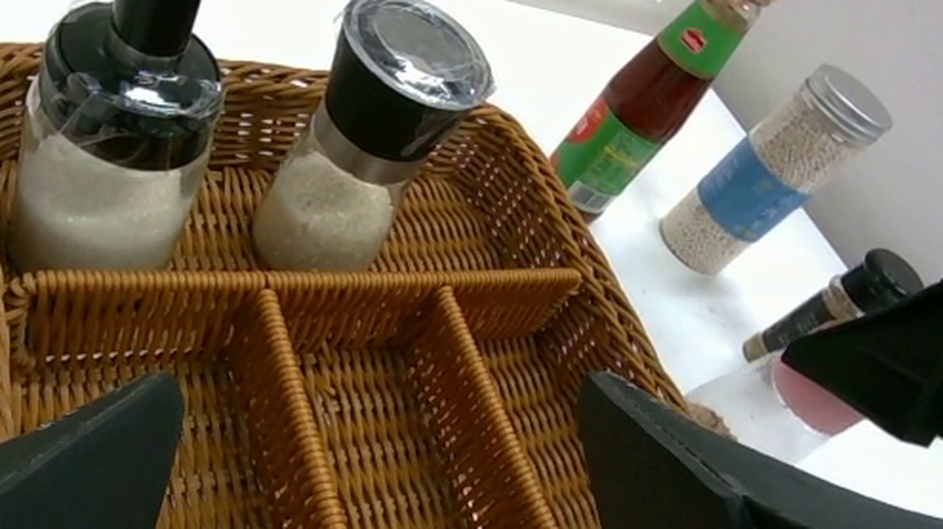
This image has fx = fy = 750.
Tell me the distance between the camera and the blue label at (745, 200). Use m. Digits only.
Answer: 0.495
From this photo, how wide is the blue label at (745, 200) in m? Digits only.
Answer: 0.055
